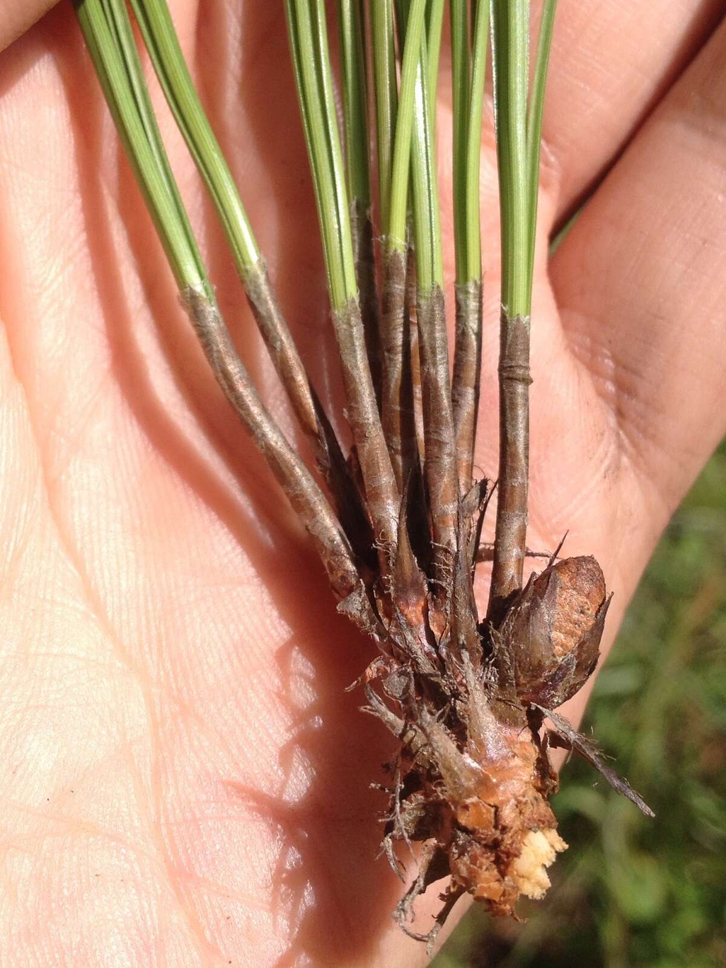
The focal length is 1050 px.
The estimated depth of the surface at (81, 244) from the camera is 0.10 m.
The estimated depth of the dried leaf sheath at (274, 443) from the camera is 0.09 m.
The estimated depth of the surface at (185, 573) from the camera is 0.10 m.
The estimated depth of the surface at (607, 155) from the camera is 0.11 m.
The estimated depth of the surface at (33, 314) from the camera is 0.09 m.
